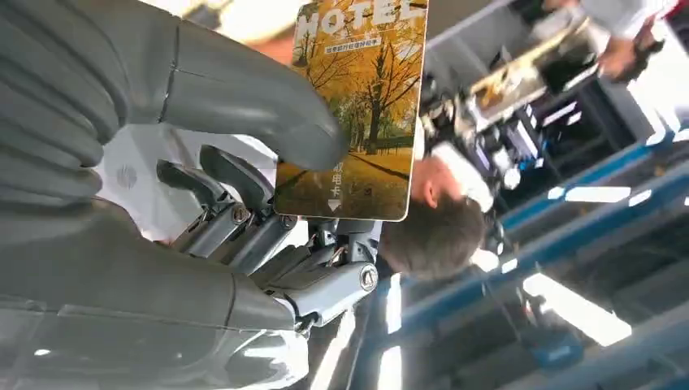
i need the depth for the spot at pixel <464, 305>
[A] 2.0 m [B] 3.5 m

[B]

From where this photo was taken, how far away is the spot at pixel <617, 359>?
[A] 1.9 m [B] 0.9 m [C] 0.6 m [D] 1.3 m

[A]

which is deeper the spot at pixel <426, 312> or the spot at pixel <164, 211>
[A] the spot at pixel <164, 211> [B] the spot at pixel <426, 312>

[B]

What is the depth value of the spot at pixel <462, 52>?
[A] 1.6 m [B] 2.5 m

[B]

